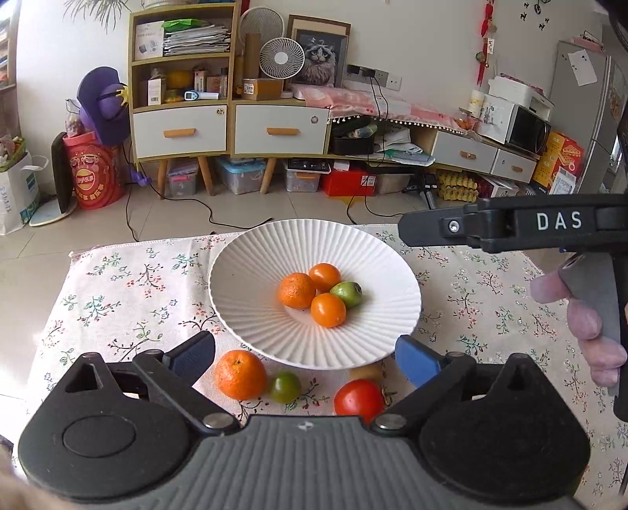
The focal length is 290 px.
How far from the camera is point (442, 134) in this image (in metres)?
1.14

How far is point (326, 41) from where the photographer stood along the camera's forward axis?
100.0 cm

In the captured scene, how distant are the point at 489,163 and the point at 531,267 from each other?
1.22 m

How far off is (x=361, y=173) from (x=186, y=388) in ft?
4.13

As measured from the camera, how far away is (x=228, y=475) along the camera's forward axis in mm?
40

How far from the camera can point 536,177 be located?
1.46 meters

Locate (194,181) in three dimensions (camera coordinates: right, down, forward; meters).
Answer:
(-0.452, -0.357, 1.097)

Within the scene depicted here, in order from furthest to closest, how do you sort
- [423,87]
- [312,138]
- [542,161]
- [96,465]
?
1. [542,161]
2. [423,87]
3. [312,138]
4. [96,465]

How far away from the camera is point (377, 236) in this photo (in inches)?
16.62

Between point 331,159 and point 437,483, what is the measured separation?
128.3 centimetres

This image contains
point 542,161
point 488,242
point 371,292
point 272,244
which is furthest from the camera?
point 542,161

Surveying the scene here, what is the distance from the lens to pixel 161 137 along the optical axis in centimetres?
89.7

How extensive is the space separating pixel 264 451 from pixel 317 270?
26.0 centimetres

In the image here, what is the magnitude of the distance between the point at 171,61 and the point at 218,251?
1.00 m

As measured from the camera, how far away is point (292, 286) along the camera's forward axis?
27.8 cm

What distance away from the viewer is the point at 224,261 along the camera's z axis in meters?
0.29

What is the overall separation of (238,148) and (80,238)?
0.70m

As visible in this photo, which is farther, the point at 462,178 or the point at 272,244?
the point at 462,178

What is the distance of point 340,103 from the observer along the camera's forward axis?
998mm

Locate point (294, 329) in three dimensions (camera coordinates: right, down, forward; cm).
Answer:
(-0.9, 5.5, 26.3)

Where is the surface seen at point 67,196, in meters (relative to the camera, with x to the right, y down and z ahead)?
(-1.016, -0.307, 0.912)

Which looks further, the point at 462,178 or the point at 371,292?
the point at 462,178

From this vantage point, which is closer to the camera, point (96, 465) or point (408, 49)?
point (96, 465)
